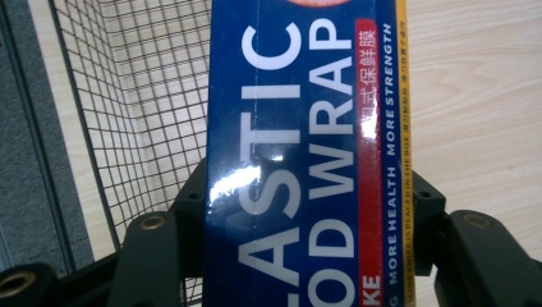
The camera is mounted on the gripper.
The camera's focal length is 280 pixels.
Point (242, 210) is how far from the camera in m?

0.070 m

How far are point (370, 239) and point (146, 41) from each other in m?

0.252 m

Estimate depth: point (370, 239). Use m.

0.067 m

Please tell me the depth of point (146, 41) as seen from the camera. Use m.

0.243 m

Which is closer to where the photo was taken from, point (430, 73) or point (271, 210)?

point (271, 210)

